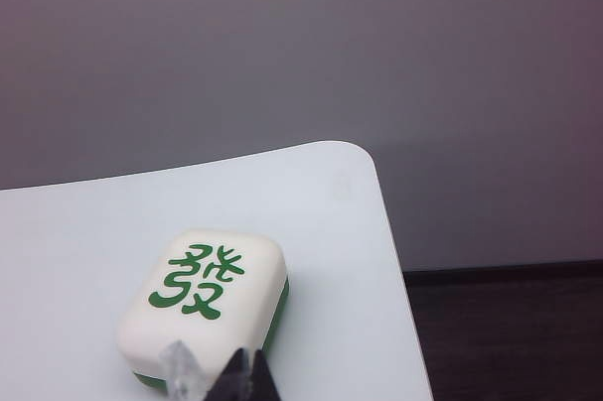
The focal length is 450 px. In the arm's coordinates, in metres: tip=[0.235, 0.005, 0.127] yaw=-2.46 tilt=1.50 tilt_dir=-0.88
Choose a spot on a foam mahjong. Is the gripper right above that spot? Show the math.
Foam mahjong: pixel (206, 303)
Going straight down, the gripper lands: below the picture
Gap right in the picture ≈ -0.060 m
Gap up in the picture ≈ 0.117 m
Picture right, in the arm's axes = (cos(yaw), sin(yaw)) = (cos(-2.46), sin(-2.46)) = (-0.777, -0.630)
Picture up, in the arm's axes = (-sin(yaw), cos(yaw)) = (0.630, -0.777)
Move = gap right * picture right + gap up * picture up = -0.060 * (-0.777, -0.630) + 0.117 * (0.630, -0.777) = (0.120, -0.053) m
Goal = tip + move = (0.235, 0.005) + (0.120, -0.053) = (0.355, -0.048) m
Length of the move = sqrt(0.120^2 + (-0.053)^2) = 0.131 m
Lined up (within 0.02 m)? 0.131 >= 0.02, so no
